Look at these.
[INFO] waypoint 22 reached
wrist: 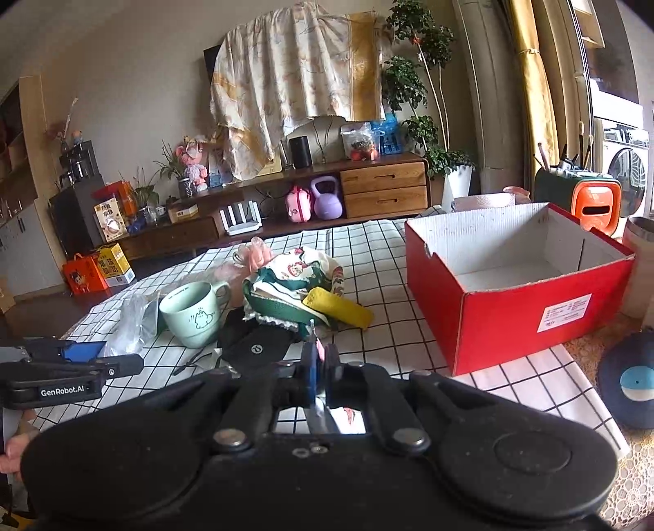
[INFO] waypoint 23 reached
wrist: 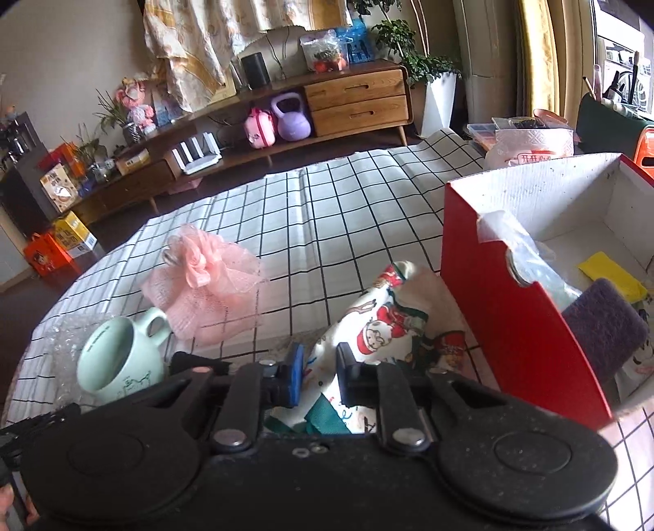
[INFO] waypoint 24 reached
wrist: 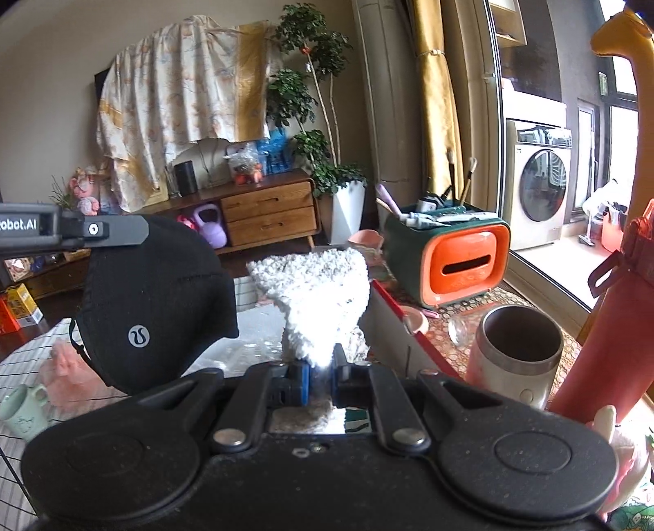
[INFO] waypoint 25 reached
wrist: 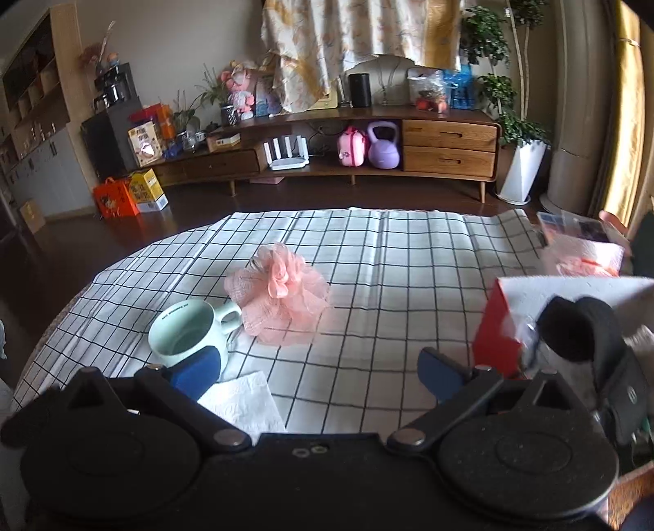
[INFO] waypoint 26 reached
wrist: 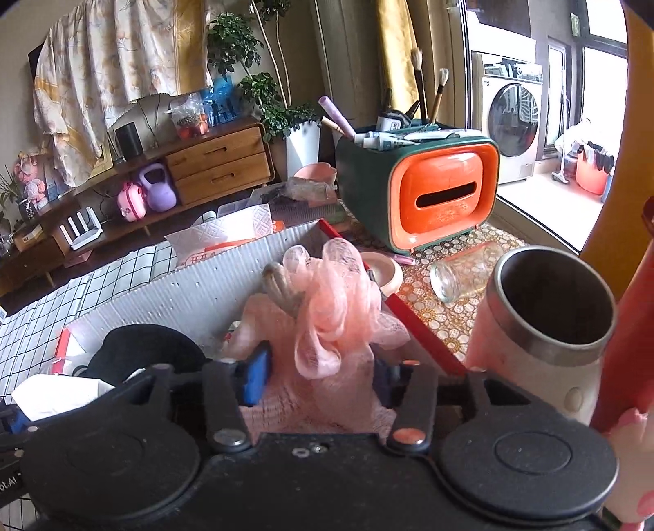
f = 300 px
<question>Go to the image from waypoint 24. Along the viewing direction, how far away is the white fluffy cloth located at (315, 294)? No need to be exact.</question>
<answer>about 0.13 m</answer>
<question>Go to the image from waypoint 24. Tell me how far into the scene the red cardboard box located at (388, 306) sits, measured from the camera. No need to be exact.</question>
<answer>about 0.35 m</answer>
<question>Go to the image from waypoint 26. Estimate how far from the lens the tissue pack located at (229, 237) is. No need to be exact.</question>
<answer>about 0.31 m</answer>
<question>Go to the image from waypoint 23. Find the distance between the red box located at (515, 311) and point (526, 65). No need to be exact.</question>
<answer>about 1.56 m</answer>
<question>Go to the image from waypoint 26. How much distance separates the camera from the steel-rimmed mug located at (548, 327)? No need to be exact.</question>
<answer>about 0.17 m</answer>
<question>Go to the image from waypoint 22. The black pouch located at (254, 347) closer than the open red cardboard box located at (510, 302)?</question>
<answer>no</answer>
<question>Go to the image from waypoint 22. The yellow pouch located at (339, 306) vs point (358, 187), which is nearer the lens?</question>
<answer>the yellow pouch located at (339, 306)</answer>
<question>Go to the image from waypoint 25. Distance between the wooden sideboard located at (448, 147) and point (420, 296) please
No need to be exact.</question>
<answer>about 1.31 m</answer>
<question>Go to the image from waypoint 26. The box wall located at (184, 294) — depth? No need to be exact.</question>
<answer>about 0.26 m</answer>
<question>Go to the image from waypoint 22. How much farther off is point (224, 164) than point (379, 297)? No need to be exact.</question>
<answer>about 1.54 m</answer>
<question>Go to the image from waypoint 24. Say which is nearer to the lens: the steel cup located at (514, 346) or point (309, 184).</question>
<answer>the steel cup located at (514, 346)</answer>
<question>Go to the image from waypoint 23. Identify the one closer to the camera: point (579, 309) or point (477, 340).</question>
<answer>point (579, 309)</answer>
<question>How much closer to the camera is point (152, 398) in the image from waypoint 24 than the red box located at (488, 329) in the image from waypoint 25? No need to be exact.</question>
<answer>0.21 m</answer>
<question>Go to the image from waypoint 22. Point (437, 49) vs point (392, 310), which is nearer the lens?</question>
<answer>point (392, 310)</answer>
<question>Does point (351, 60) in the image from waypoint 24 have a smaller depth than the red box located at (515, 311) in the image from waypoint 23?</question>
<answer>no</answer>
